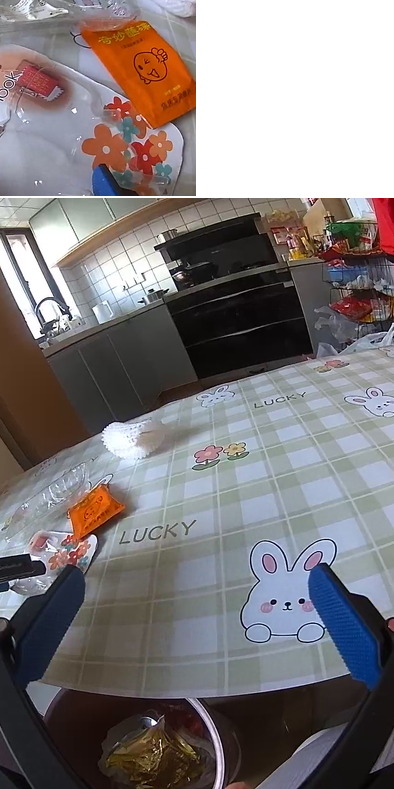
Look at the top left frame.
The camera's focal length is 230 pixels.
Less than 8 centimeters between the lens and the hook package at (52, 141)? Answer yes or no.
no

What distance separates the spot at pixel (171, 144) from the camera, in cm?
About 17.1 centimeters from the camera.

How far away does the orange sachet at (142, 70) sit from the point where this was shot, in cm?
Approximately 18.9 centimeters.

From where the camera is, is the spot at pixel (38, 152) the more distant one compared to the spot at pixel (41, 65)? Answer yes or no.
no

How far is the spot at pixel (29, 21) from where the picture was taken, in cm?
Estimated at 17.0 centimeters.

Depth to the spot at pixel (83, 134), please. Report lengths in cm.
Roughly 14.3 centimeters.

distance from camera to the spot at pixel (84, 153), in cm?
About 13.7 centimeters.

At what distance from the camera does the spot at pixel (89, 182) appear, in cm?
It's roughly 13.0 centimeters from the lens.

